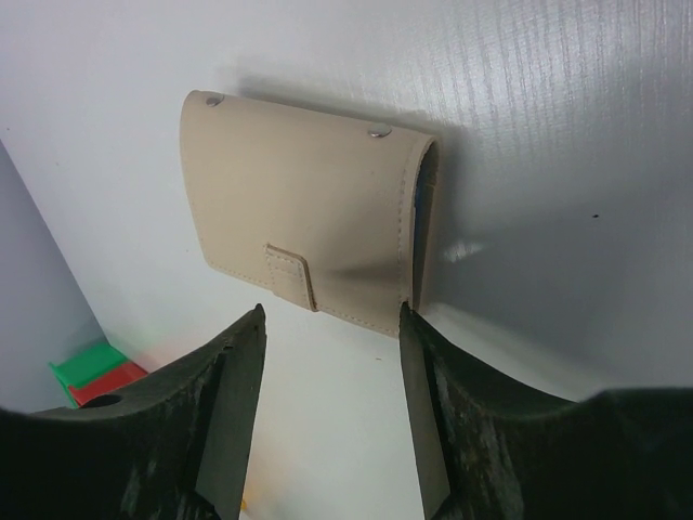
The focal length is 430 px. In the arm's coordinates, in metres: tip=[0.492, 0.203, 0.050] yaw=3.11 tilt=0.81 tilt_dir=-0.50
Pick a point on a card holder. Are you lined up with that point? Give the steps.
Card holder: at (306, 213)
Spot straight below the gripper: (351, 305)
Error right in the picture ≈ -0.015 m
Error up in the picture ≈ 0.034 m
Picture right, in the arm's axes = (cos(yaw), sin(yaw)) = (cos(3.11), sin(3.11)) = (-1.000, 0.032)
Picture up, in the arm's axes = (-sin(yaw), cos(yaw)) = (-0.032, -1.000)
Move = error right × picture right + error up × picture up = -0.015 × (-1.000, 0.032) + 0.034 × (-0.032, -1.000) = (0.014, -0.034) m
Goal = tip + move = (0.492, 0.203) + (0.014, -0.034) = (0.506, 0.169) m
Distance to move = √(0.014² + (-0.034)²) = 0.037 m
Lined up (within 0.02 m)? 0.037 ≥ 0.02, so no
